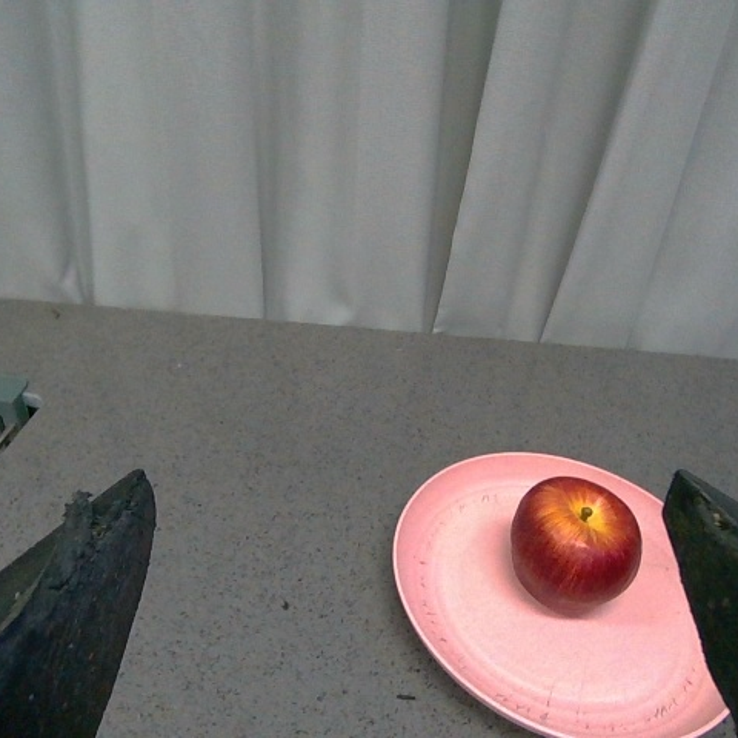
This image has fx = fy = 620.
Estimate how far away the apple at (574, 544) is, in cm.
39.8
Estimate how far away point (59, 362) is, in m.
0.650
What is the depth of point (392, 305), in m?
0.715
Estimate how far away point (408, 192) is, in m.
0.639
